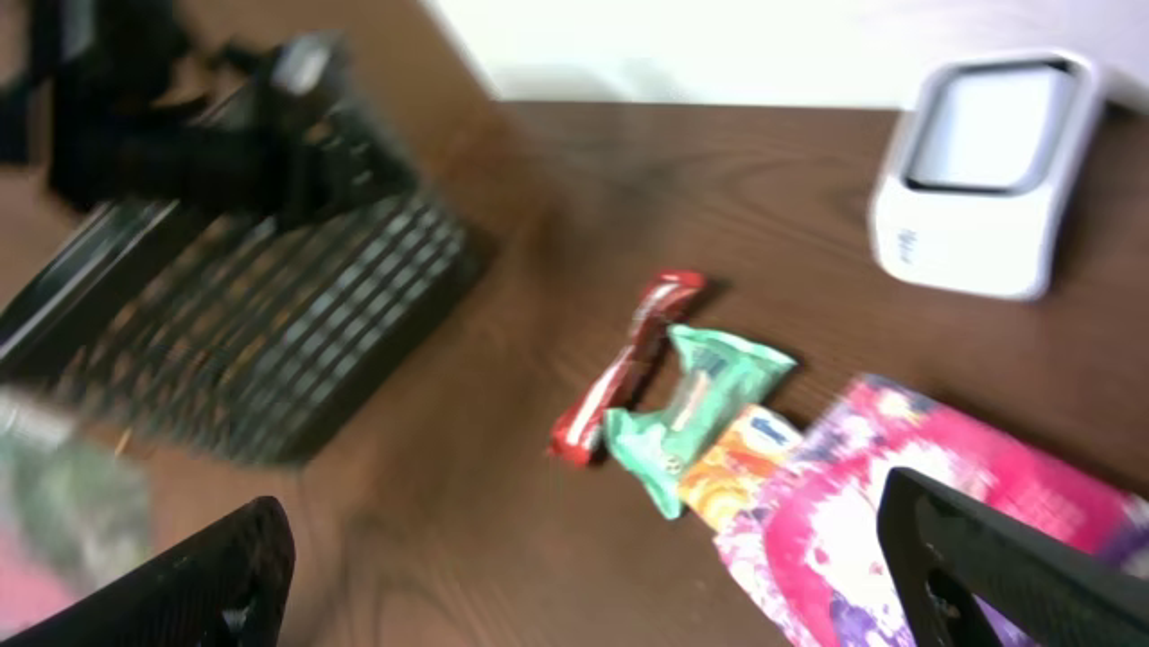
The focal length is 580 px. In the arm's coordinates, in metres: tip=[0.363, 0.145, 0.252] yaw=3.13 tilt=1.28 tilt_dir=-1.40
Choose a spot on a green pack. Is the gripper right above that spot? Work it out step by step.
Green pack: at (731, 367)
Going straight down, the gripper lands: below the picture
Offset right in the picture ≈ -0.008 m
Offset up in the picture ≈ 0.203 m
Picture right, in the arm's axes = (cos(yaw), sin(yaw)) = (cos(3.13), sin(3.13)) = (-1.000, 0.012)
Picture up, in the arm's axes = (-sin(yaw), cos(yaw)) = (-0.012, -1.000)
Move = offset right · picture right + offset up · picture up = -0.008 · (-1.000, 0.012) + 0.203 · (-0.012, -1.000) = (0.006, -0.203) m
New position = tip + move = (0.363, 0.145) + (0.006, -0.203) = (0.369, -0.058) m
Distance to move = √(0.006² + (-0.203)²) = 0.203 m
Lined up (within 0.02 m)? 0.203 ≥ 0.02, so no
